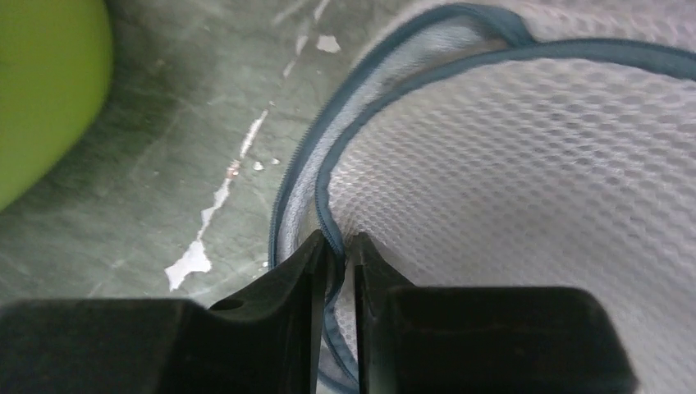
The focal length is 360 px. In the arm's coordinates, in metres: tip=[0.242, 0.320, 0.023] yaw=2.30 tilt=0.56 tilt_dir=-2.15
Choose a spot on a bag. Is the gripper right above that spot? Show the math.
Bag: pixel (496, 149)
Spot straight below the gripper: (341, 239)
Gap right in the image ≈ 0.058 m
Gap up in the image ≈ 0.039 m
Image right, in the arm's axes = (cos(yaw), sin(yaw)) = (cos(2.30), sin(2.30)) = (-0.666, 0.746)
Image up, in the arm's axes = (-sin(yaw), cos(yaw)) = (-0.746, -0.666)
Move = gap right × image right + gap up × image up = 0.058 × (-0.666, 0.746) + 0.039 × (-0.746, -0.666) = (-0.068, 0.017) m
Target = tip + move = (0.242, 0.320) + (-0.068, 0.017) = (0.174, 0.337) m
Distance to move = √((-0.068)² + 0.017²) = 0.070 m
Lined up (within 0.02 m)? 0.070 ≥ 0.02, so no
